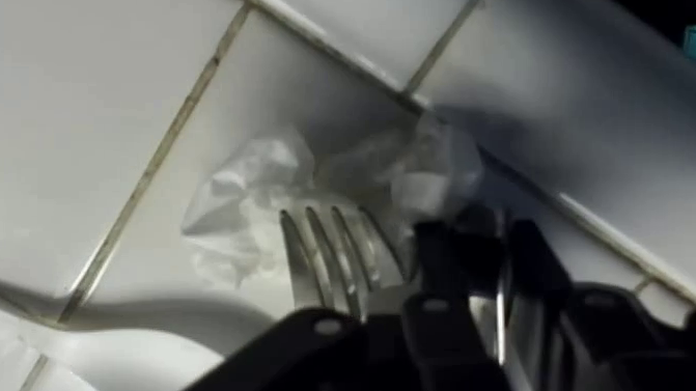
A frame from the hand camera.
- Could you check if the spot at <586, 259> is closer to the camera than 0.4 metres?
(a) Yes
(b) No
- a
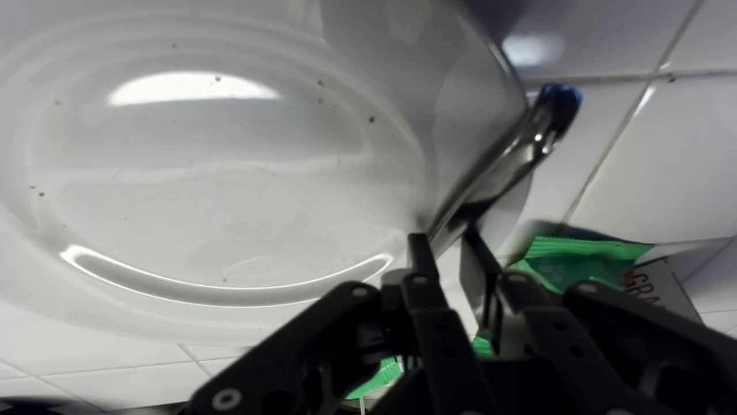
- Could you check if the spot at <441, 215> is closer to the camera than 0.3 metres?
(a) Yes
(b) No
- a
